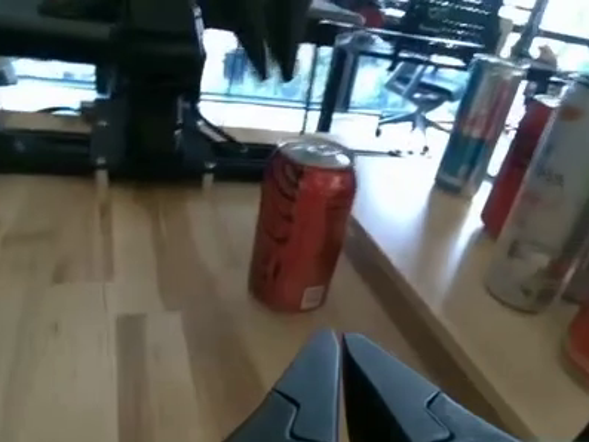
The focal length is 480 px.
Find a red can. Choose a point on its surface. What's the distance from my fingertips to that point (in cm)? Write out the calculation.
Where the fingertips would meet: at (350, 349), depth ≈ 10.9 cm
Red can: at (310, 184), depth ≈ 31.2 cm
Forward = object depth − fingertip depth = 31.2 − 10.9 = 20.3 cm
Right of the fingertips ≈ -0.6 cm
Down from the fingertips ≈ -7.3 cm
Distance = √(forward² + right² + down²) = √(20.3² + (-0.6)² + (-7.3)²) = 21.6 cm
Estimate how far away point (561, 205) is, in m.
0.304
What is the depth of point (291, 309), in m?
0.370
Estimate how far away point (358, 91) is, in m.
3.582
